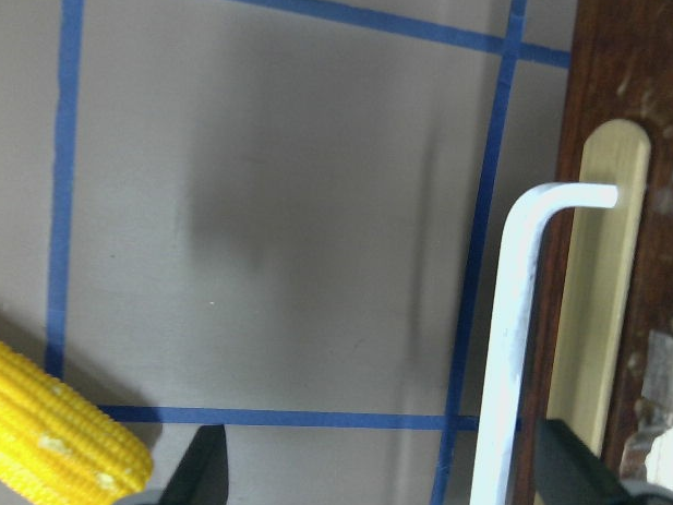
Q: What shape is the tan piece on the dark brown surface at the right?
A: Long strip with a rounded end
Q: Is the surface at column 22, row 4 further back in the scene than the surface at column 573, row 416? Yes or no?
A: Yes.
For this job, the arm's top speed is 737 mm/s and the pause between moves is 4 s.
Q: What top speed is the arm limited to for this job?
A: The arm's top speed is 737 mm/s.
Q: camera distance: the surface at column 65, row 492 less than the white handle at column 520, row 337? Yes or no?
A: No.
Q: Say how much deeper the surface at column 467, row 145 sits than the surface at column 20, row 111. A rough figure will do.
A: 49 mm.
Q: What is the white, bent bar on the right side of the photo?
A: A handle
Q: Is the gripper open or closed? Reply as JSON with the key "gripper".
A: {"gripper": "open"}
